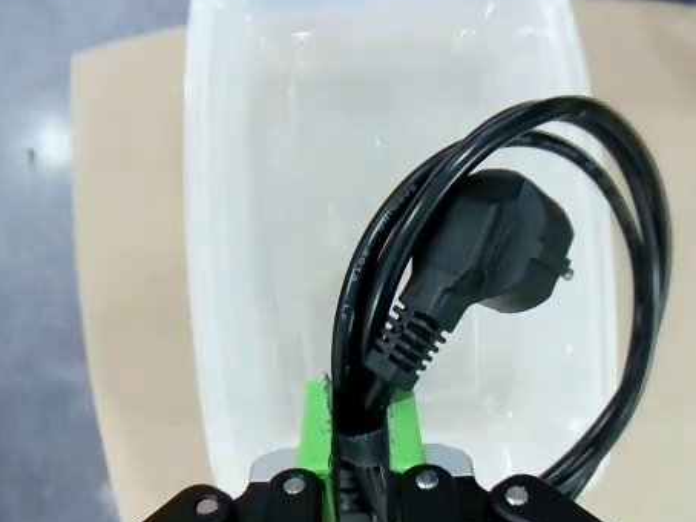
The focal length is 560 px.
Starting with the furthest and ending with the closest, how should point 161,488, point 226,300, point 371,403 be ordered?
point 161,488, point 226,300, point 371,403

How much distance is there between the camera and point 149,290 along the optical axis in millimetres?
374

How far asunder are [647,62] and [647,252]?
1.055 ft

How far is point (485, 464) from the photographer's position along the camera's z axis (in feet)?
1.21

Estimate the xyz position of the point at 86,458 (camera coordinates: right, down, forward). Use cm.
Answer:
(-65.7, 48.6, 122.4)

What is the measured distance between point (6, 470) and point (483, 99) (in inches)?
57.77

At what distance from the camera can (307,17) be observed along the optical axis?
36.6cm

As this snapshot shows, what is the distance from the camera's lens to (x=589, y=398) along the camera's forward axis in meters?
0.28

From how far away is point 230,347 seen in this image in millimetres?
273

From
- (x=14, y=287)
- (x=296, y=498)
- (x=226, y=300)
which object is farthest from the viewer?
(x=14, y=287)

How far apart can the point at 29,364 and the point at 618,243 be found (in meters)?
1.35

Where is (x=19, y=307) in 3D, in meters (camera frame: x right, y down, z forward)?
(-0.838, 0.113, 1.242)

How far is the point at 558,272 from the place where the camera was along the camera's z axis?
13.6 centimetres

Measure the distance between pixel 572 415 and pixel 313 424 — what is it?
0.23 metres

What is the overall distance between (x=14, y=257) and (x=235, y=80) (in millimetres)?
1179

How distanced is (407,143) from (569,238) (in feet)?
0.83

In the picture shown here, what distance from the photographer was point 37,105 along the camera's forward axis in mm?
1280

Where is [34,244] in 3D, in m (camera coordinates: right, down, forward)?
(-0.793, -0.046, 1.254)

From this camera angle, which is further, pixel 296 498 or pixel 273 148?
pixel 273 148

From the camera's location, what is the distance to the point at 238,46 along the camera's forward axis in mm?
367

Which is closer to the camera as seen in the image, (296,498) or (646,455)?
(296,498)

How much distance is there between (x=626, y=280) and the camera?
385 millimetres

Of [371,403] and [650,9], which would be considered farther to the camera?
[650,9]
